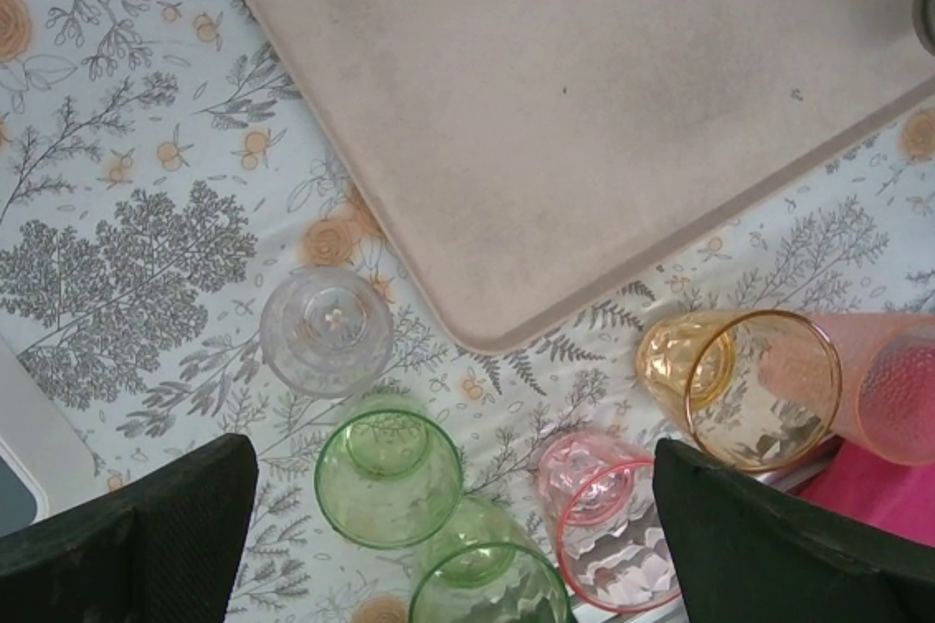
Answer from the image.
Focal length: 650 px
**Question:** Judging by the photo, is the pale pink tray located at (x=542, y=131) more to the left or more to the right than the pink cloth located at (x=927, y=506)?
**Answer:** left

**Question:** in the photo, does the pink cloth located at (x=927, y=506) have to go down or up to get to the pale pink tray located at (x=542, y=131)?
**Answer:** up

